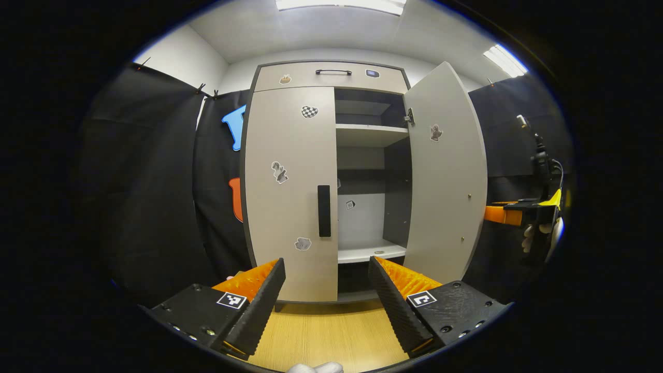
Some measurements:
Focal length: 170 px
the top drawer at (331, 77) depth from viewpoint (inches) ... 16.0
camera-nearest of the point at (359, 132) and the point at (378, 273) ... point at (378, 273)
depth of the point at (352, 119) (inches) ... 26.6
